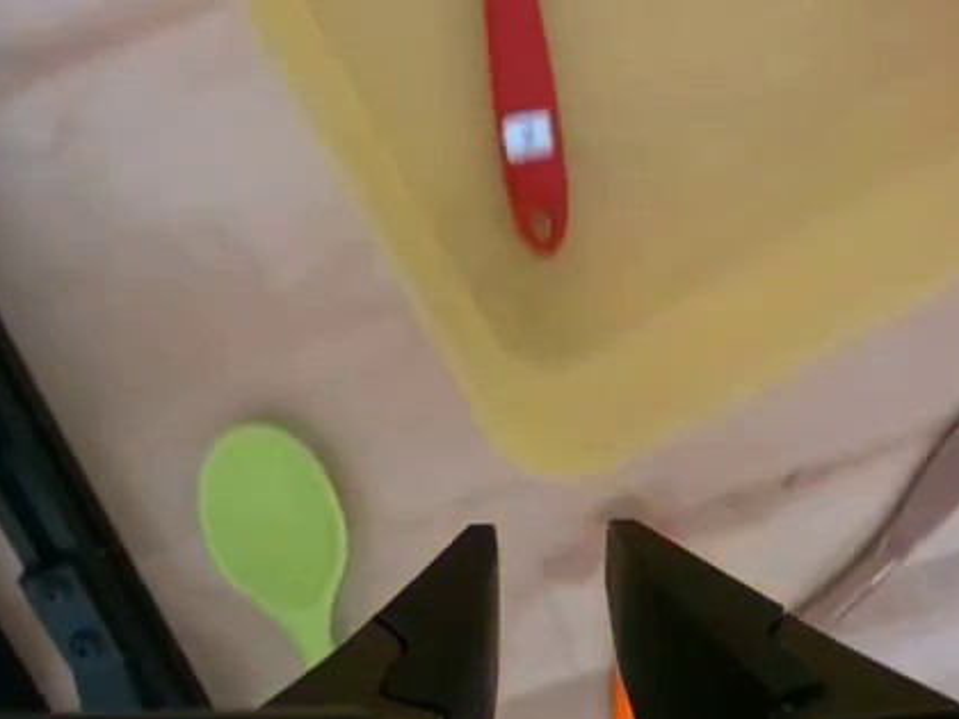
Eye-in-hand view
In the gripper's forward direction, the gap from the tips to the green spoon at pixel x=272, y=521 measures 11.7 centimetres.
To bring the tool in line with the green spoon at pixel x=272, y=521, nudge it left.
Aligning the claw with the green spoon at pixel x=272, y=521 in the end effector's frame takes 7.7 centimetres left and 5.8 centimetres down.
